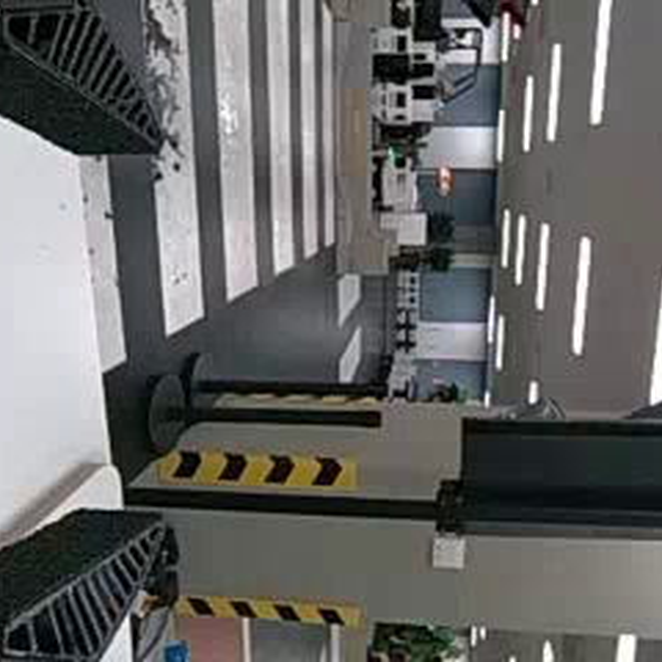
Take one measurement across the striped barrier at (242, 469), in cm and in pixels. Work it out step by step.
Physical span ≈ 79.1 cm
Edge pixels: (158, 466), (354, 474)
Span in the image = √((354 − 158)² + (474 − 466)²) = 196 px
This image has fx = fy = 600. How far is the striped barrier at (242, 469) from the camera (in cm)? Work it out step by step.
Depth = focal length × physical span ÷ span in the image = 600 × 79.1 ÷ 196 = 242.1 cm
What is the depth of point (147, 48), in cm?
218.2
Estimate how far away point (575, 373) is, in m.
6.549
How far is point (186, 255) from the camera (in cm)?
260.4
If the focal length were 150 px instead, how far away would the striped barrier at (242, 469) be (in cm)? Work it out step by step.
Depth = focal length × physical span ÷ span in the image = 150 × 79.1 ÷ 196 = 60.5 cm
